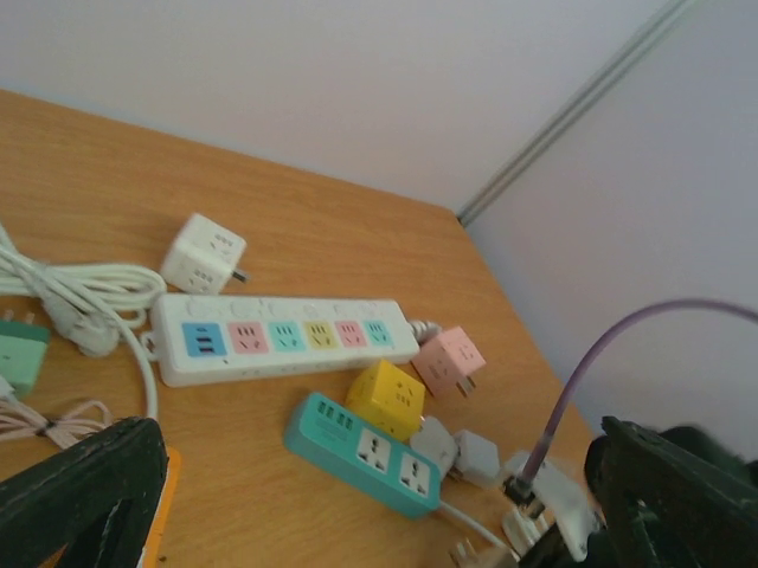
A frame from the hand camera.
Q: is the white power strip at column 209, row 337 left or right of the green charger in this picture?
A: right
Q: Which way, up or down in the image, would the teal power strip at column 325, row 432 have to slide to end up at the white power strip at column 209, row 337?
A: up
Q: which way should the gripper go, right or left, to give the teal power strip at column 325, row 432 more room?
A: right
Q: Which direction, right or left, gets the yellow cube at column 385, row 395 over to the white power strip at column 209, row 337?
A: left
